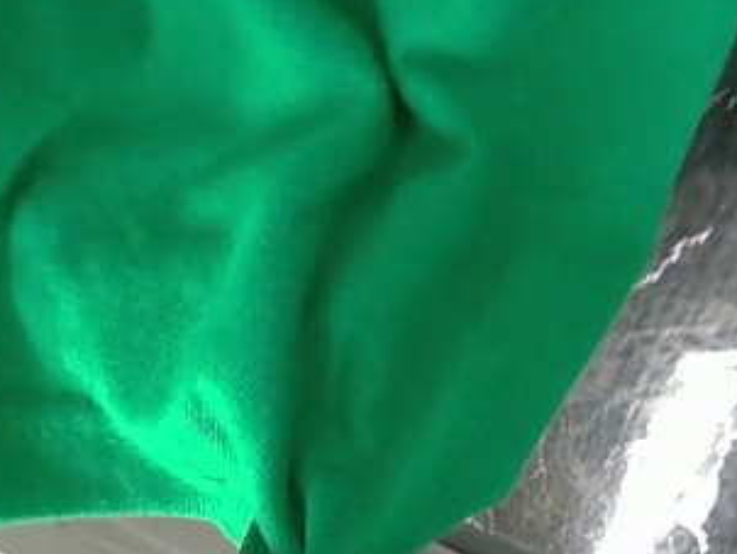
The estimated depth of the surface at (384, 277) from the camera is 0.122 m.
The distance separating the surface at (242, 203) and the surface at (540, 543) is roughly 0.130 m.
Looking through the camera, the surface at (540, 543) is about 0.219 m away.
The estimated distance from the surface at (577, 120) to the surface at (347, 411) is 0.047 m.
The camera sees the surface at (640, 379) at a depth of 0.180 m.
